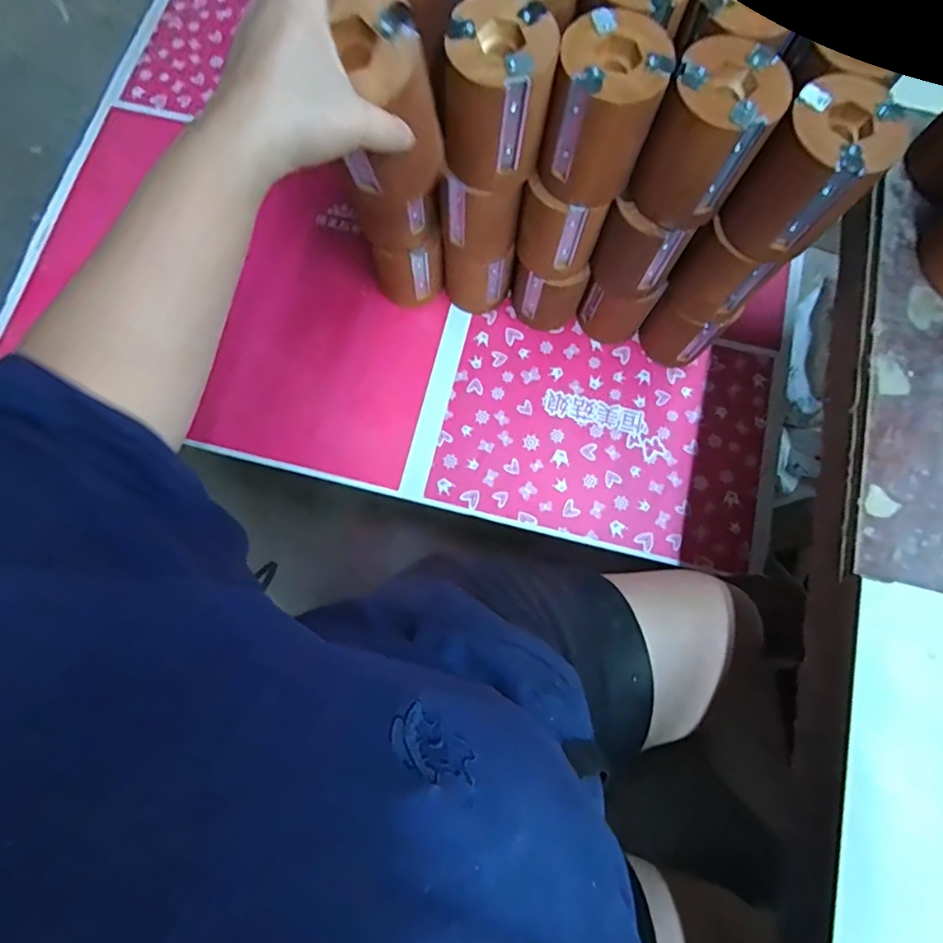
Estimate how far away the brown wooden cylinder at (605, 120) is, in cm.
41.1
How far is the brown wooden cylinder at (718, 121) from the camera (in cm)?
40.9
